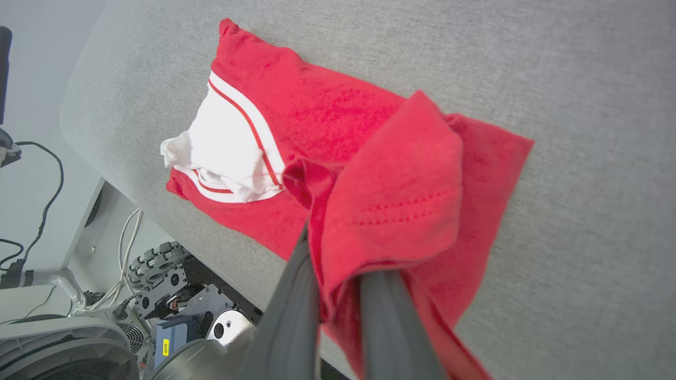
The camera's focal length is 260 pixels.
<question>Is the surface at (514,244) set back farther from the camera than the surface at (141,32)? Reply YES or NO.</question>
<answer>NO</answer>
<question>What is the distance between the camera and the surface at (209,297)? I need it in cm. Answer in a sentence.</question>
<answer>The surface at (209,297) appears at a camera distance of 51.4 centimetres.</answer>
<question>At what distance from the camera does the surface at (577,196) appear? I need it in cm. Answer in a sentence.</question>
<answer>In camera coordinates, the surface at (577,196) has a depth of 14.7 centimetres.</answer>
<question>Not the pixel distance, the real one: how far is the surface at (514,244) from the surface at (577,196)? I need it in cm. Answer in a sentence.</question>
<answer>The estimated distance from the surface at (577,196) to the surface at (514,244) is 4.5 centimetres.</answer>
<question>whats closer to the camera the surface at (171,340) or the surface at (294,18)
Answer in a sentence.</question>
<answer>Looking at the surface at (171,340) and the surface at (294,18), what sits nearer the lens is the surface at (294,18).</answer>
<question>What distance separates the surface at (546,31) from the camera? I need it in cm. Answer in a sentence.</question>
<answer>The camera sees the surface at (546,31) at a depth of 16.8 centimetres.</answer>
